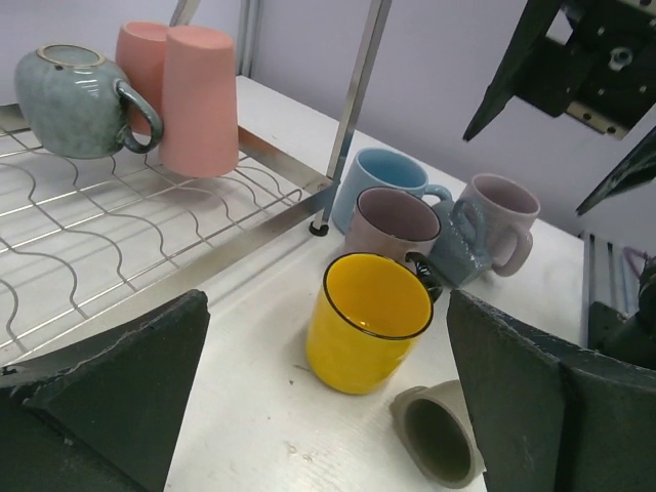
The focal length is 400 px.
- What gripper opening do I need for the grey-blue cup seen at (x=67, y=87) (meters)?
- ~0.103 metres
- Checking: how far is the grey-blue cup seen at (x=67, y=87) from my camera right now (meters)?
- ~0.347 metres
